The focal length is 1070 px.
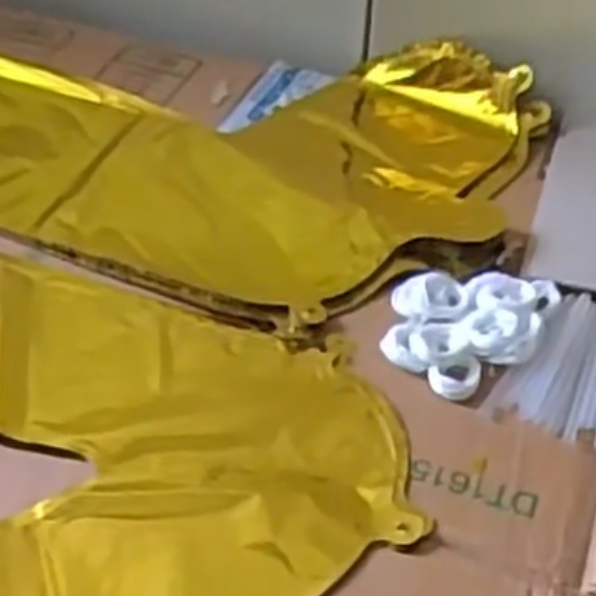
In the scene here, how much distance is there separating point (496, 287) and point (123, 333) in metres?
0.18

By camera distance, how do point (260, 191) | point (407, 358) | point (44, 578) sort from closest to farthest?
point (44, 578) → point (407, 358) → point (260, 191)

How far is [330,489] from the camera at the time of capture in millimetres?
448

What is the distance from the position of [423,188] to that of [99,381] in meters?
0.22

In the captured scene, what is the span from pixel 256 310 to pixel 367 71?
233 mm

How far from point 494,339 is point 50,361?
20.9 cm

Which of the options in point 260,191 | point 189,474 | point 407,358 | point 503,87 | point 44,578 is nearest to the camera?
point 44,578

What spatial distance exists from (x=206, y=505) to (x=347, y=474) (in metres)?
0.06

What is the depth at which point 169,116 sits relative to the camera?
65.7 centimetres

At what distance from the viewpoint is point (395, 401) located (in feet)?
1.60

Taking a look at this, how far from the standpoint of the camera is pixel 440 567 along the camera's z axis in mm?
425

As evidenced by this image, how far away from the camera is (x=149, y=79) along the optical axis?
2.272 ft

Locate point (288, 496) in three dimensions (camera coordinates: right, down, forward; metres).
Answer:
(-0.004, 0.083, 0.444)

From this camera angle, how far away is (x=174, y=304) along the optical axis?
0.53 m

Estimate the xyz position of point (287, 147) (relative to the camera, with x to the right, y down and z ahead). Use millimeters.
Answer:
(-7, -87, 633)

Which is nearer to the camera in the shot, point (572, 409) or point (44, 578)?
point (44, 578)

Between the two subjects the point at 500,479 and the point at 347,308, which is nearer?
the point at 500,479

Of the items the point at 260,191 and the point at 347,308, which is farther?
the point at 260,191

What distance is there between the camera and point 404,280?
54.2 cm

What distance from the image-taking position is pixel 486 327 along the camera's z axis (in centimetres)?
51.4

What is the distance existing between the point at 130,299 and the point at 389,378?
0.444 feet

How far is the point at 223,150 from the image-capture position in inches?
24.39

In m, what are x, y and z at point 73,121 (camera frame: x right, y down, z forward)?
(-0.137, -0.107, 0.659)
